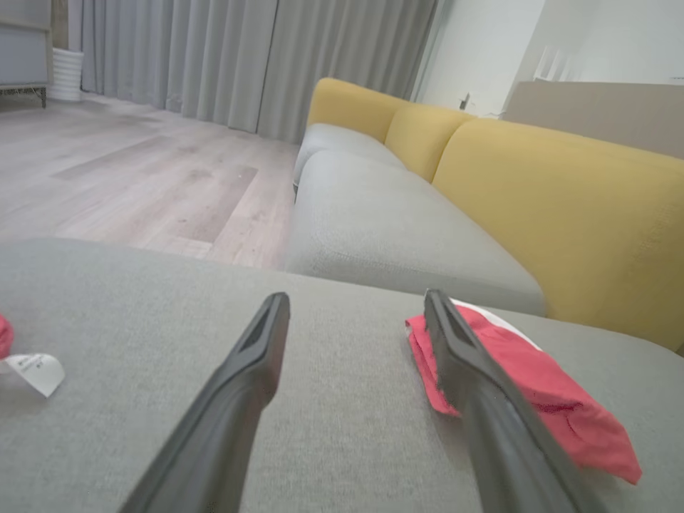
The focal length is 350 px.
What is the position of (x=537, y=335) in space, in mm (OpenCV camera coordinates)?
(271, 109, 466)

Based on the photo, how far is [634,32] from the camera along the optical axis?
1400 millimetres

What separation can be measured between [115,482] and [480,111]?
2.312 meters

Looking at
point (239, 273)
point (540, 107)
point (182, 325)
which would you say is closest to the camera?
point (182, 325)

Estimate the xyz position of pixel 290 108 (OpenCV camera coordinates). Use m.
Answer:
(-0.521, -1.495, 3.595)

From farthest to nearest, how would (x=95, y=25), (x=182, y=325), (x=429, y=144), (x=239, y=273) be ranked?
(x=95, y=25)
(x=429, y=144)
(x=239, y=273)
(x=182, y=325)

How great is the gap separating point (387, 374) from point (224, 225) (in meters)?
1.264

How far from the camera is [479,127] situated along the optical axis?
1423 millimetres

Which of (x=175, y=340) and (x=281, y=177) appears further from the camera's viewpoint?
(x=281, y=177)

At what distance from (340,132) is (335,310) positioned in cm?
219.0

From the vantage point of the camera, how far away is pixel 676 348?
74.8cm

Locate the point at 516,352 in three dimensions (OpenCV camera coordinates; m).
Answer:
(0.155, 0.085, 0.299)

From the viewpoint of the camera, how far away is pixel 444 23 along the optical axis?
9.932 feet

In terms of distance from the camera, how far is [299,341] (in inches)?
12.85

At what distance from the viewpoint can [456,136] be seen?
1562 millimetres

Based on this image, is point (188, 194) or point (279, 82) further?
point (279, 82)

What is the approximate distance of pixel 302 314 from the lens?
1.228 feet

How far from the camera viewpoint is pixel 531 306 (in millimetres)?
746

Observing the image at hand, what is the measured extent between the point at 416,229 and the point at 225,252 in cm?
73.0

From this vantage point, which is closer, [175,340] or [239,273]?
[175,340]

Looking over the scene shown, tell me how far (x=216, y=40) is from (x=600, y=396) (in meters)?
3.895

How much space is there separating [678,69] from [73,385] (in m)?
1.870

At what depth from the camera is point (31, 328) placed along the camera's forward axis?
27.2 cm
